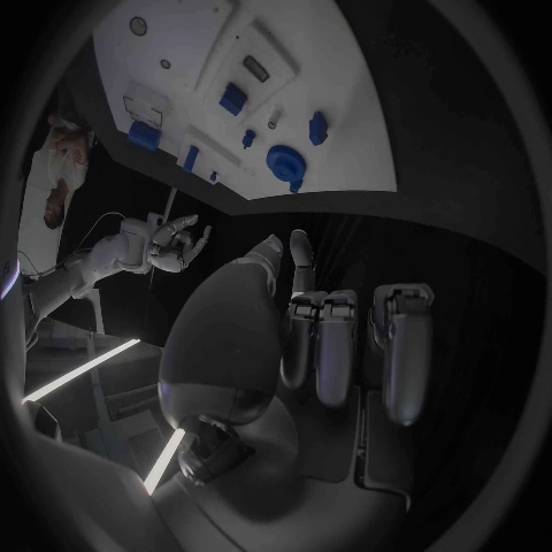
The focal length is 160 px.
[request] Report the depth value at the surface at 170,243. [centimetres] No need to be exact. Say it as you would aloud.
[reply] Thirty-three centimetres
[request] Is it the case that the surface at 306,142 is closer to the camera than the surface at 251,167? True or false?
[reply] True
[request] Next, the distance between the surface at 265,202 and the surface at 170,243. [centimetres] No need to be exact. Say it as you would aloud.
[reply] Twenty-eight centimetres
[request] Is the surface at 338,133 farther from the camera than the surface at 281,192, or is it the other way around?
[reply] The surface at 281,192
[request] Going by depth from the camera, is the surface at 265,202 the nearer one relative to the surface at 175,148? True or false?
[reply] False
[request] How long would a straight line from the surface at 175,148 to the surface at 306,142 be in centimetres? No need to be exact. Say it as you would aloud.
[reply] Twenty-eight centimetres
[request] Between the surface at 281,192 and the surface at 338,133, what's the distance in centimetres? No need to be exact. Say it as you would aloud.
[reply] Nineteen centimetres
